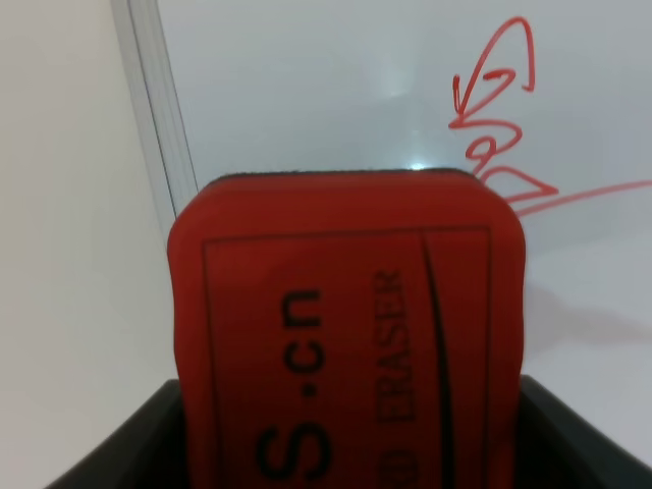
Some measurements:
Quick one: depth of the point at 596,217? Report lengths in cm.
22.7 cm
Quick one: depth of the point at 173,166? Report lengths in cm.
23.5 cm
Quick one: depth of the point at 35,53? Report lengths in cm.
23.6 cm
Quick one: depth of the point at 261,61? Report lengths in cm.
23.3 cm
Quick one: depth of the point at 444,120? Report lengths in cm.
23.1 cm
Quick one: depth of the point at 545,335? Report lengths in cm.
22.8 cm
